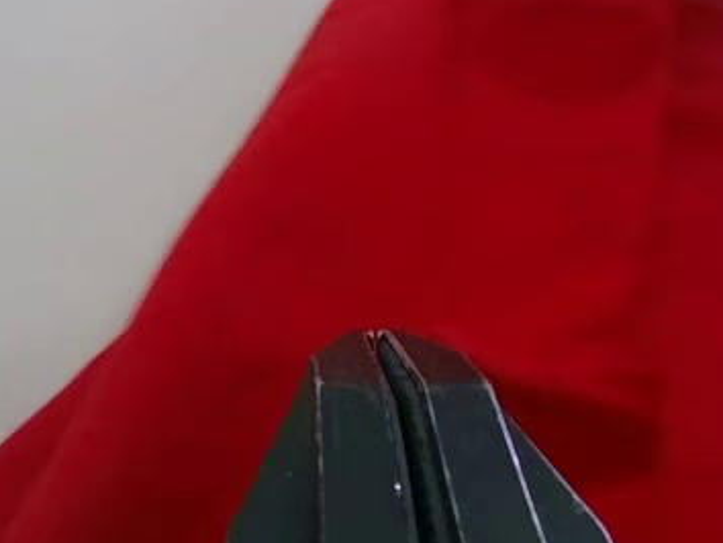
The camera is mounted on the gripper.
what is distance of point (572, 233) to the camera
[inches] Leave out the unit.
5.9
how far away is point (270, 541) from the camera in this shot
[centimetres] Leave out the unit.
6.1
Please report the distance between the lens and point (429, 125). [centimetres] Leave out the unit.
16.8
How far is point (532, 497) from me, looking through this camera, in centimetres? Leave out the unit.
6.6
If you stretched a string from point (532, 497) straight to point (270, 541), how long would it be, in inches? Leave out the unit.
0.8
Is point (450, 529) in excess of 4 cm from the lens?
Yes.
